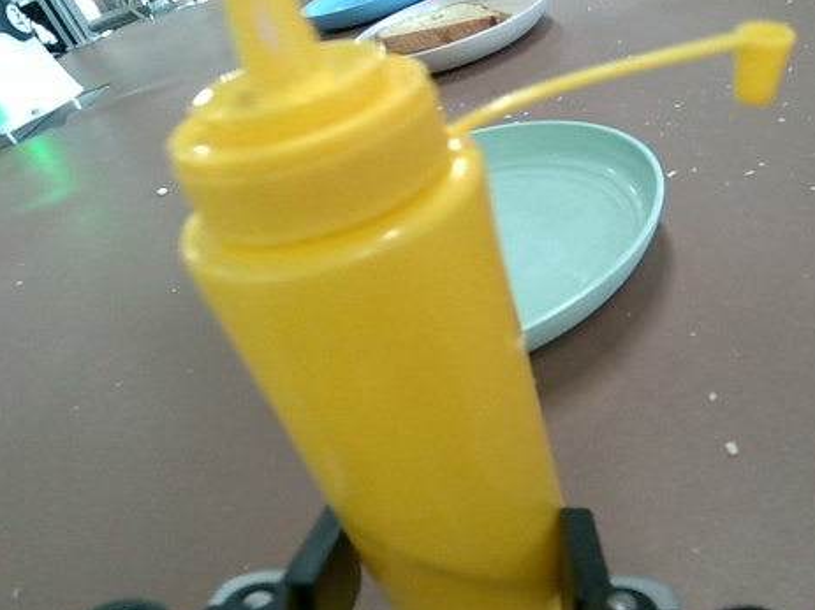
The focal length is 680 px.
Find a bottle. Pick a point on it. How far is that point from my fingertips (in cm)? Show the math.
Where the fingertips would meet: pixel (463, 544), depth ~ 16.4 cm
Bottle: pixel (340, 250), depth ~ 7.9 cm
Ahead = object depth - fingertip depth = 7.9 - 16.4 = -8.5 cm
Right of the fingertips ~ -0.8 cm
Down from the fingertips ~ -6.5 cm
Distance = sqrt(ahead**2 + right**2 + down**2) = sqrt((-8.5)**2 + (-0.8)**2 + (-6.5)**2) = 10.7 cm
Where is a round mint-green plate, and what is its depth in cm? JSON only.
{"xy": [576, 187], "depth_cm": 34.7}
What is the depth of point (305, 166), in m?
0.074
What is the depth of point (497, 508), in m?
0.114
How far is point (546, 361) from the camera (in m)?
0.266
